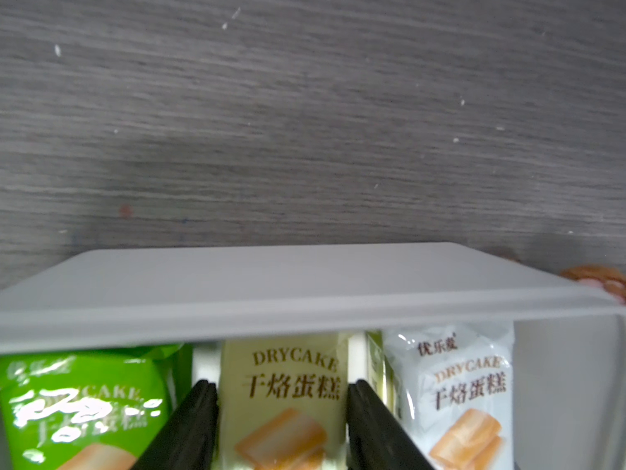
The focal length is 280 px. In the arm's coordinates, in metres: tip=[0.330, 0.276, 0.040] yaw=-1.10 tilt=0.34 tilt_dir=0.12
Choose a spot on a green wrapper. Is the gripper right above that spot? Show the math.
Green wrapper: pixel (85, 408)
Where the gripper would land: (292, 392)
Gap right in the picture ≈ -0.059 m
Gap up in the picture ≈ 0.008 m (measured parallel to the ground, though from here the point appears below the landing spot)
Picture right, in the arm's axes = (cos(yaw), sin(yaw)) = (cos(-1.10), sin(-1.10)) = (0.454, -0.891)
Picture up, in the arm's axes = (-sin(yaw), cos(yaw)) = (0.891, 0.454)
Move = gap right * picture right + gap up * picture up = -0.059 * (0.454, -0.891) + 0.008 * (0.891, 0.454) = (-0.020, 0.056) m
New position = tip + move = (0.330, 0.276) + (-0.020, 0.056) = (0.310, 0.332) m
Length of the move = sqrt((-0.020)^2 + 0.056^2) = 0.059 m
Lined up (within 0.02 m)? 0.059 >= 0.02, so no
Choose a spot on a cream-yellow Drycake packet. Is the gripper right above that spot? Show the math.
Cream-yellow Drycake packet: pixel (281, 417)
Where the gripper would land: (292, 392)
Gap right in the picture ≈ -0.005 m
Gap up in the picture ≈ 0.012 m (measured parallel to the ground, though from here the point appears below the landing spot)
Picture right, in the arm's axes = (cos(yaw), sin(yaw)) = (cos(-1.10), sin(-1.10)) = (0.454, -0.891)
Picture up, in the arm's axes = (-sin(yaw), cos(yaw)) = (0.891, 0.454)
Move = gap right * picture right + gap up * picture up = -0.005 * (0.454, -0.891) + 0.012 * (0.891, 0.454) = (0.008, 0.010) m
New position = tip + move = (0.330, 0.276) + (0.008, 0.010) = (0.338, 0.286) m
Length of the move = sqrt(0.008^2 + 0.010^2) = 0.013 m
Lined up (within 0.02 m)? 0.013 < 0.02, so yes
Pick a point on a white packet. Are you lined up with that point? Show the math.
White packet: pixel (459, 396)
Where the gripper would land: (292, 392)
Gap right in the picture ≈ 0.059 m
Gap up in the picture ≈ -0.002 m
Picture right, in the arm's axes = (cos(yaw), sin(yaw)) = (cos(-1.10), sin(-1.10)) = (0.454, -0.891)
Picture up, in the arm's axes = (-sin(yaw), cos(yaw)) = (0.891, 0.454)
Move = gap right * picture right + gap up * picture up = 0.059 * (0.454, -0.891) + (-0.002) * (0.891, 0.454) = (0.025, -0.053) m
New position = tip + move = (0.330, 0.276) + (0.025, -0.053) = (0.355, 0.223) m
Length of the move = sqrt(0.025^2 + (-0.053)^2) = 0.059 m
Lined up (within 0.02 m)? 0.059 >= 0.02, so no
